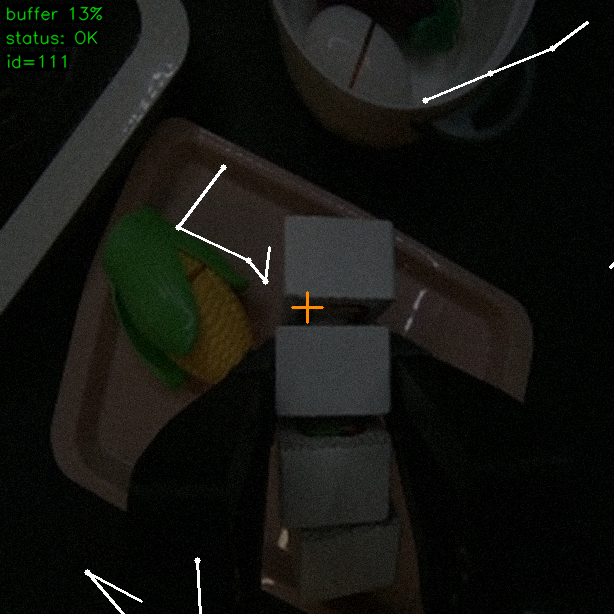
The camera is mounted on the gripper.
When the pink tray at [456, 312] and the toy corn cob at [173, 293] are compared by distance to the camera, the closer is the toy corn cob.
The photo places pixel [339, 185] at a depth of 22.9 centimetres.
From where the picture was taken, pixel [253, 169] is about 21.4 centimetres away.
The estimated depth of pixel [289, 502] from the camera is 10.9 centimetres.
